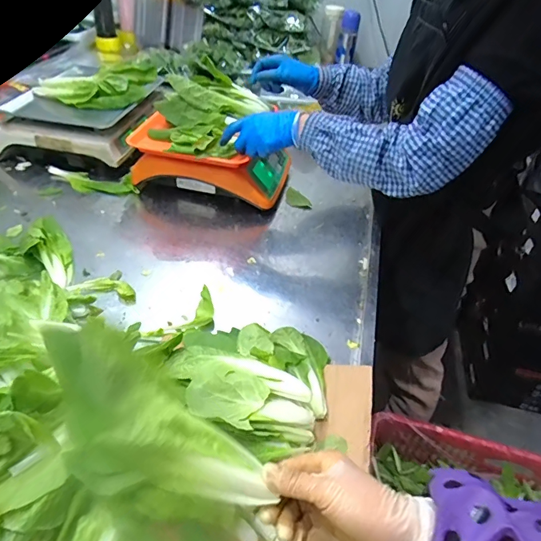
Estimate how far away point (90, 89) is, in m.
0.914
